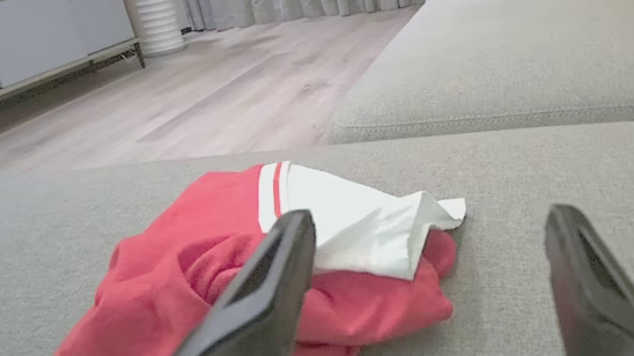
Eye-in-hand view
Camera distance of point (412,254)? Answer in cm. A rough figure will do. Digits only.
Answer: 25
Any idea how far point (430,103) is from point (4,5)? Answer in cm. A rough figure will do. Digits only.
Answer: 234
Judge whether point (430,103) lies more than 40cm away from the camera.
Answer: yes
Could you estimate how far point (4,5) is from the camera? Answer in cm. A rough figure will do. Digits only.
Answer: 249
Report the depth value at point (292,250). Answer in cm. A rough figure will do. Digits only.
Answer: 10
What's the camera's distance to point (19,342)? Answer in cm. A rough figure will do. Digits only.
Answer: 34
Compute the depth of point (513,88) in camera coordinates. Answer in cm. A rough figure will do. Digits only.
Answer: 67
